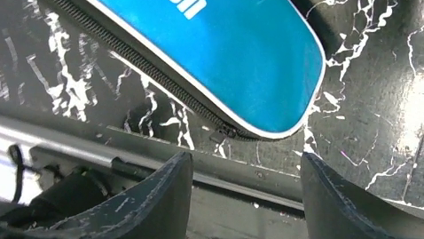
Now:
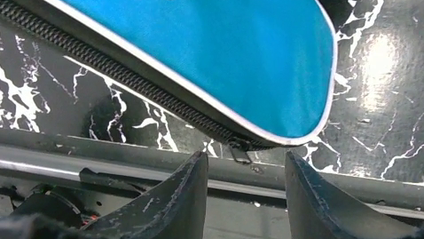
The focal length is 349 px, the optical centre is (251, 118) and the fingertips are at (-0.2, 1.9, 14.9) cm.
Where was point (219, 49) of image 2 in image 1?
[221, 58]
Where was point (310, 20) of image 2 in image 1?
[300, 44]
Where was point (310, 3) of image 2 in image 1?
[302, 31]
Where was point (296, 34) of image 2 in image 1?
[286, 55]
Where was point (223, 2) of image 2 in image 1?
[228, 25]
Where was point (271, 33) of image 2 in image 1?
[264, 52]
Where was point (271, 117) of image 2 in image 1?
[255, 113]
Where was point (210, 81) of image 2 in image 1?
[210, 80]
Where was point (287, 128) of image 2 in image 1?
[267, 124]
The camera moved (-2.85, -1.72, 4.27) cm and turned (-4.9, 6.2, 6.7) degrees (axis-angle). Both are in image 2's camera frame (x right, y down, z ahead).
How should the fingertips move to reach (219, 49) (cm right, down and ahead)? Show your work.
In image 1: (221, 58)
Lens distortion: small
Without the rotation = (221, 58) rotated by (4.9, -6.2, -6.7) degrees = (173, 32)
Disparity in x = 173 - 219 = -46 px
Pixels from centre = 173 - 251 = -78 px
Depth = (focal length * move right - pixels from centre * move ahead) / disparity = (349 * (-2.85) - (-78) * 4.27) / (-46) = (-994.65 - (-333.06)) / (-46) = -661.59 / (-46) = 14.4 cm
Right of the camera = (x - centre x) * depth / focal length = (219 - 251) * 14.4 / 349 = -1.3 cm
Down from the camera = (y - centre y) * depth / focal length = (49 - 118) * 14.4 / 349 = -2.8 cm
From the fingertips = (right, down, depth) - fingertips = (-1.3, -2.8, 14.4) - (-0.2, 1.9, 14.9) = (-1.1, -4.7, -0.5) cm
Would closing now pinch that exact spot? no
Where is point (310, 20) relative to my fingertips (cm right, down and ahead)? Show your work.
In image 1: (300, 44)
Lens distortion: small
Without the rotation = (300, 44) rotated by (4.9, -6.2, -6.7) degrees = (252, 10)
Disparity in x = 252 - 310 = -58 px
Pixels from centre = 252 - 251 = 1 px
Depth = (focal length * move right - pixels from centre * move ahead) / disparity = (349 * (-2.85) - 1 * 4.27) / (-58) = (-994.65 - 4.27) / (-58) = -998.92 / (-58) = 17.2 cm
Right of the camera = (x - centre x) * depth / focal length = (310 - 251) * 17.2 / 349 = 2.9 cm
Down from the camera = (y - centre y) * depth / focal length = (20 - 118) * 17.2 / 349 = -4.8 cm
From the fingertips = (right, down, depth) - fingertips = (2.9, -4.8, 17.2) - (-0.2, 1.9, 14.9) = (3.1, -6.7, 2.3) cm
Would closing now pinch that exact spot? no
